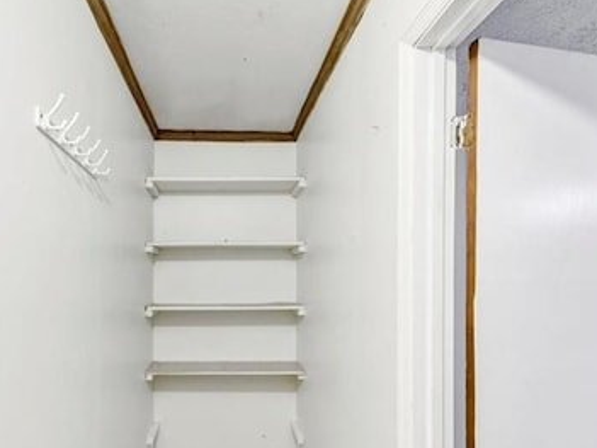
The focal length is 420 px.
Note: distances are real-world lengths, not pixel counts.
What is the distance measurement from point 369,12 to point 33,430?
5.24 feet

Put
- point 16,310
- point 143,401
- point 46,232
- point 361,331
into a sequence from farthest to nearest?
point 143,401, point 361,331, point 46,232, point 16,310

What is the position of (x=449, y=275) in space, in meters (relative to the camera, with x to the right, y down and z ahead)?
(0.38, 0.14, 1.15)

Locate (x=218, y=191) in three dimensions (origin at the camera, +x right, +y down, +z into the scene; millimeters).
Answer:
(-551, -201, 2806)

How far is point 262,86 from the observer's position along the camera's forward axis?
7.40 feet

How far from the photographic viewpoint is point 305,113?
2.56 meters

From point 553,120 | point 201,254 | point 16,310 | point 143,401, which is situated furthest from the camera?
point 201,254

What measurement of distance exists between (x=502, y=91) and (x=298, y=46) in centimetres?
98

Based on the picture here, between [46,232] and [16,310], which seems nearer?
[16,310]

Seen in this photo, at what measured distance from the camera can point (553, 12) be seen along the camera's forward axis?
1.77m

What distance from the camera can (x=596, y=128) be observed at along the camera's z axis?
1290mm

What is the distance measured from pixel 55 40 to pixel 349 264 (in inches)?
48.4

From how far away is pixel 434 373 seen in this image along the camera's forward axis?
43.4 inches

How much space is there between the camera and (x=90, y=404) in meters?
1.30

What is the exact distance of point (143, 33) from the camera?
1.73 meters

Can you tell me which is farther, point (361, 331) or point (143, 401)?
point (143, 401)

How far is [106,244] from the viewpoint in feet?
5.17

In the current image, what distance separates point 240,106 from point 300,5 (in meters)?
0.89

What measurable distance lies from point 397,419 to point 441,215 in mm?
562

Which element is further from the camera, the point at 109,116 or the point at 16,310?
the point at 109,116

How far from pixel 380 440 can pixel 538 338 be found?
524 millimetres

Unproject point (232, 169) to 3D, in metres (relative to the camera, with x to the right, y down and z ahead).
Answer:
(-0.46, -0.35, 2.84)

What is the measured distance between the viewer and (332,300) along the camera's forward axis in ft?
6.45
